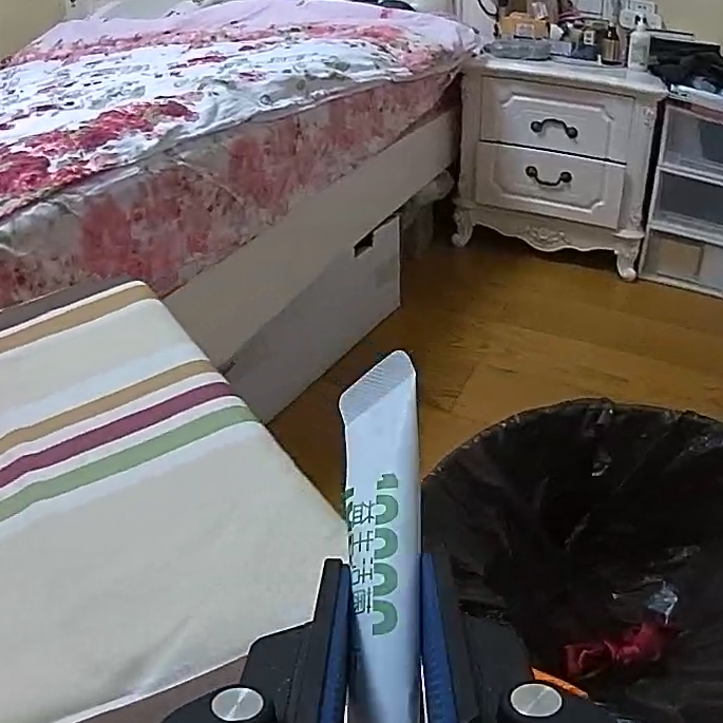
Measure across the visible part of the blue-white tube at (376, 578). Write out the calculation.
Actual size ≈ 1.2 cm
Endpoints: (353, 578), (418, 578)
Size in the image = 418 − 353 = 65 px
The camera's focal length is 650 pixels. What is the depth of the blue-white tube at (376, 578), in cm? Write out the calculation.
Distance from the camera = focal length × actual size ÷ size in the image = 650 × 1.2 ÷ 65 = 12.0 cm
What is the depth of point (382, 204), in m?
1.375
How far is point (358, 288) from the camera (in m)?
1.376
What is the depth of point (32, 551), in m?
0.205
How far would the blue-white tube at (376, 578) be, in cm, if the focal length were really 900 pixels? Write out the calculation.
Distance from the camera = focal length × actual size ÷ size in the image = 900 × 1.2 ÷ 65 = 16.6 cm
